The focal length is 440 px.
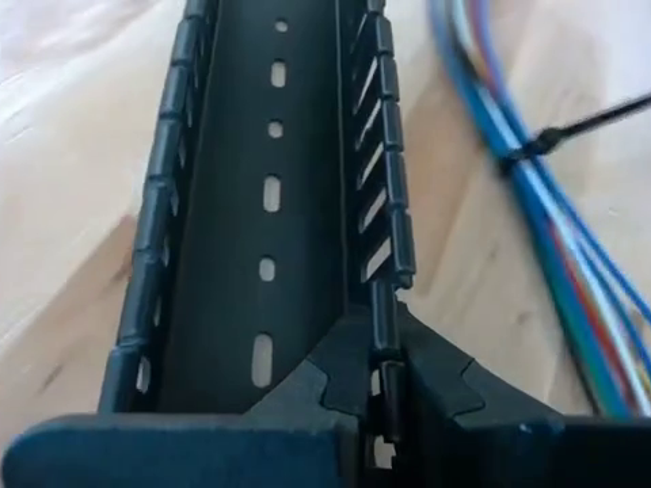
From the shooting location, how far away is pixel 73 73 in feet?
0.42

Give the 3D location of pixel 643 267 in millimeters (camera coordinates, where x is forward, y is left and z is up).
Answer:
(149, -110, -8)

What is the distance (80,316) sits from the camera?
4.01 inches

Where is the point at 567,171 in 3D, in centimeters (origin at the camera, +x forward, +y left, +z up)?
(16.0, -8.9, 2.7)

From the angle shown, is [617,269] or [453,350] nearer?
[453,350]

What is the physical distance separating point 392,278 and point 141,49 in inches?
4.30

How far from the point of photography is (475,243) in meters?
0.14

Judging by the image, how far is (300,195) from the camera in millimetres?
129

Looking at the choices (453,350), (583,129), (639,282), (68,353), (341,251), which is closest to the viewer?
(453,350)

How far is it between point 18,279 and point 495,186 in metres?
0.14

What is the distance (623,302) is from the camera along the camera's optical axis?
0.14 meters

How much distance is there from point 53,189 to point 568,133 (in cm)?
17.6

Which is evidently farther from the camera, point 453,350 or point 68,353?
point 68,353

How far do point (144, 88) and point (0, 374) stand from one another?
8.6cm

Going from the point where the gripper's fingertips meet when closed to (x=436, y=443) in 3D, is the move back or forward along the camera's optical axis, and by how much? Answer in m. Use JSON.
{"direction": "back", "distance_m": 0.047}

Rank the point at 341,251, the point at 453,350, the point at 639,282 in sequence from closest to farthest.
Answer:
the point at 453,350 < the point at 341,251 < the point at 639,282

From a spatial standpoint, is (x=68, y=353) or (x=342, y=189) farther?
(x=342, y=189)

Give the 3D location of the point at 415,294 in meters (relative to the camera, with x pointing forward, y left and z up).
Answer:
(0.124, -0.026, -0.014)

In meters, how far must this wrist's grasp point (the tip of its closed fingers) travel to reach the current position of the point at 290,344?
0.02

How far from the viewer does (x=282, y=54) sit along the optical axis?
0.15 metres

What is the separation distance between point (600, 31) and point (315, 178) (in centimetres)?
17.3

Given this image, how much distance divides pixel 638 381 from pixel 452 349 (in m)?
0.09

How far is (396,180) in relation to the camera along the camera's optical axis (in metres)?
0.10

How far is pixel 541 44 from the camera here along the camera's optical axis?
0.19m

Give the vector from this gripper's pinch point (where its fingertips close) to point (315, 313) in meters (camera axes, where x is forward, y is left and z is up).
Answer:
(0.005, 0.014, 0.002)

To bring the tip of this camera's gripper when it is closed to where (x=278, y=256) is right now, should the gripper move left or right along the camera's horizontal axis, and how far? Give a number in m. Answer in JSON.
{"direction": "left", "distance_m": 0.024}

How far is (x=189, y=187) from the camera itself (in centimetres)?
12.2
